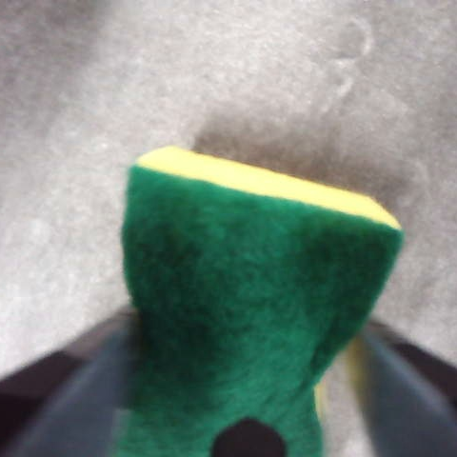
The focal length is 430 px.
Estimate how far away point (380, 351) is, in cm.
9.9
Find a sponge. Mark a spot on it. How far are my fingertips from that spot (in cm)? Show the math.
Where the fingertips would meet: pixel (241, 310), depth ≈ 13.4 cm
Sponge: pixel (258, 267), depth ≈ 10.5 cm
Ahead = object depth - fingertip depth = 10.5 - 13.4 = -2.9 cm
Right of the fingertips ≈ 0.4 cm
Down from the fingertips ≈ -1.6 cm
Total distance = sqrt(ahead^2 + right^2 + down^2) = sqrt((-2.9)^2 + 0.4^2 + (-1.6)^2) = 3.3 cm
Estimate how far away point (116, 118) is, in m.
0.140
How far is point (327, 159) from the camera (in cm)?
13.5
